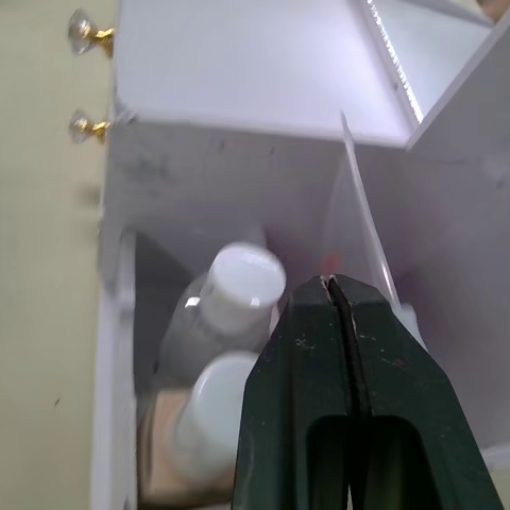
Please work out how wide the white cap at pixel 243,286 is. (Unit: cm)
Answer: Close to 2.2 cm.
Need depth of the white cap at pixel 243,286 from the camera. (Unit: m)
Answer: Around 0.124 m.
